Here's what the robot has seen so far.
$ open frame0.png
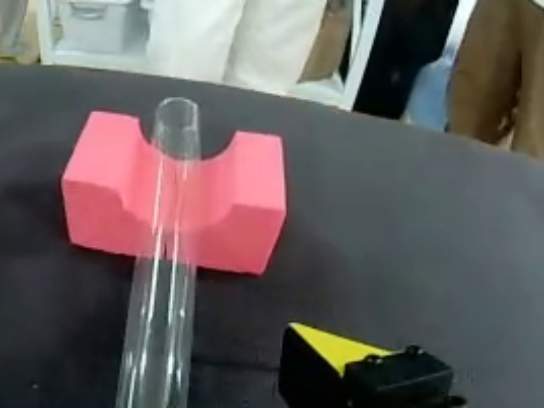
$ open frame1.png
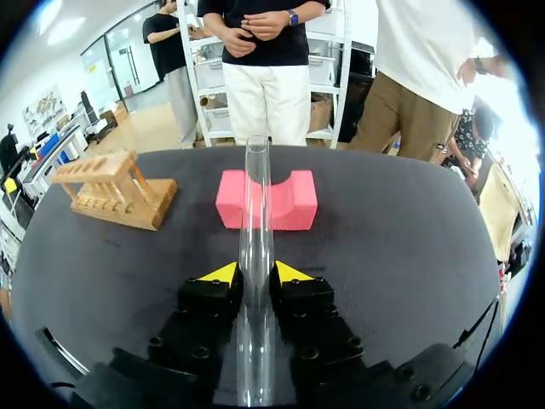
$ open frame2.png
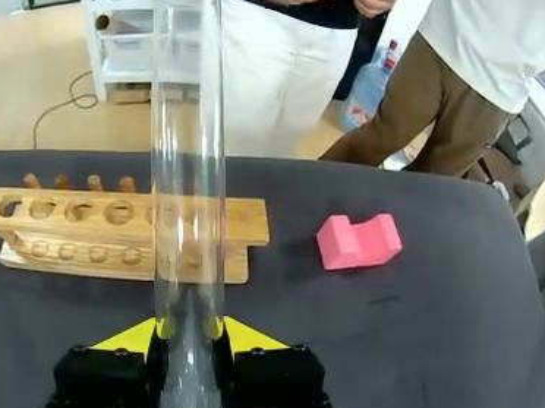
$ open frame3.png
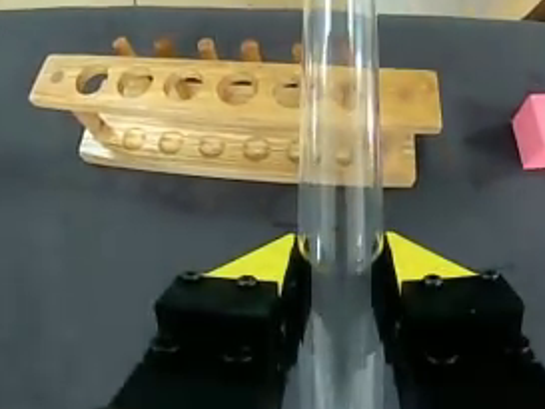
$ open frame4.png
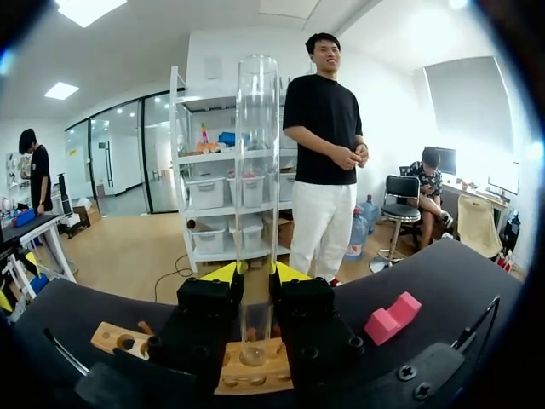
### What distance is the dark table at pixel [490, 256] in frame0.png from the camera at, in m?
0.219

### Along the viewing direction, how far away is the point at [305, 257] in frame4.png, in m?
0.991

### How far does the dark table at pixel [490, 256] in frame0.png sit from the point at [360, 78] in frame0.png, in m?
1.373

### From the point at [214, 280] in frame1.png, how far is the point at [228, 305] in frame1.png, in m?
0.017

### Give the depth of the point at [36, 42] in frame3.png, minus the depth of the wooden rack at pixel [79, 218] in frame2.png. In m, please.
0.162

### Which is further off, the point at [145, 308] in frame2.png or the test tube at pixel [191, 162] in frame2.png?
point at [145, 308] in frame2.png

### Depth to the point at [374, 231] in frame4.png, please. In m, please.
1.966

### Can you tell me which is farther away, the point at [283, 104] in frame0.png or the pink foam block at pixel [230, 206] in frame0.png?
point at [283, 104] in frame0.png

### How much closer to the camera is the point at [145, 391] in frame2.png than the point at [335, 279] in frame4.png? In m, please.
1.114

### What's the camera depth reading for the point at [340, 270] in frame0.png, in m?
0.187

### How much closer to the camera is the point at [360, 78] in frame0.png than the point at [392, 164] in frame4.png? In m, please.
0.446

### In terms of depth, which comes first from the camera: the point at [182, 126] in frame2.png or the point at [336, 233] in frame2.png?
point at [182, 126] in frame2.png

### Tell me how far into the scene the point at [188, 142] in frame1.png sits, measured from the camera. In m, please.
1.572

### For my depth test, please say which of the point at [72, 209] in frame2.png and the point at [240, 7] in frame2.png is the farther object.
point at [240, 7] in frame2.png

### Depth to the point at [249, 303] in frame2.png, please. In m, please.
0.269

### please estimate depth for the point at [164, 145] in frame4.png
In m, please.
2.754

